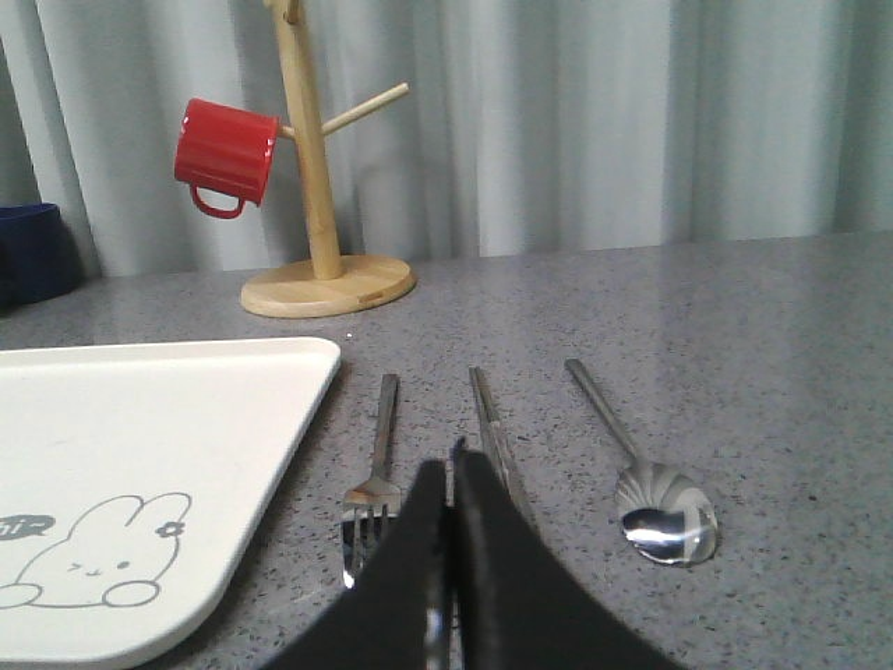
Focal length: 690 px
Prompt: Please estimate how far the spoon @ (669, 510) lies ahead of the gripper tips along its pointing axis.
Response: About 13.5 cm along the axis.

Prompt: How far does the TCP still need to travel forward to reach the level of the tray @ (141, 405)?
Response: 26.2 cm.

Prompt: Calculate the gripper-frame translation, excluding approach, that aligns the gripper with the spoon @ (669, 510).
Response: About 8.7 cm to the right and 9.8 cm down.

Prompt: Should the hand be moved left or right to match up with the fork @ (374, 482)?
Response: The answer is left.

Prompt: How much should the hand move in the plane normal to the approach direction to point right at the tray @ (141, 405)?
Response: To line the gripper up with the tray @ (141, 405) in its own frame, it should move 18.1 cm to the left and 11.9 cm down.

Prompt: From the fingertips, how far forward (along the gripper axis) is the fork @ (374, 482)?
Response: The fork @ (374, 482): 14.9 cm.

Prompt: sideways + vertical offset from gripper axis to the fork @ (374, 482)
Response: To center the fork @ (374, 482) on the tool axis, the gripper moves 3.3 cm to the left and 9.5 cm down.

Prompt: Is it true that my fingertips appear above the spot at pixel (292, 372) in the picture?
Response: No.

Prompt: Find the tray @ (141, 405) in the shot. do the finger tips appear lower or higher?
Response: In the shot, the finger tips appear lower than the tray @ (141, 405).

